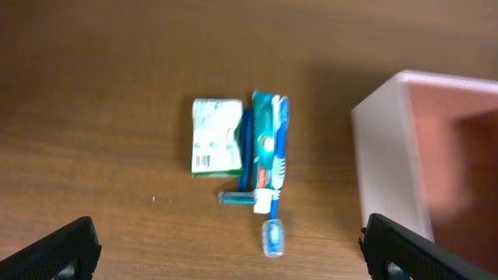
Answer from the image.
<question>Ignore everything else; how wide is the green packet at (216, 112), in inches? Answer in a sentence.</question>
<answer>Measured across, the green packet at (216, 112) comes to 2.0 inches.</answer>
<question>What is the true length of the green packet at (216, 112), not its size in pixels, in inches? Answer in a sentence.</question>
<answer>Measured end to end, the green packet at (216, 112) is approximately 3.5 inches.</answer>
<question>Find the distance between the green packet at (216, 112) and the camera. Answer in inches. Answer in a sentence.</question>
<answer>The distance from the camera to the green packet at (216, 112) comes out to 12.4 inches.</answer>
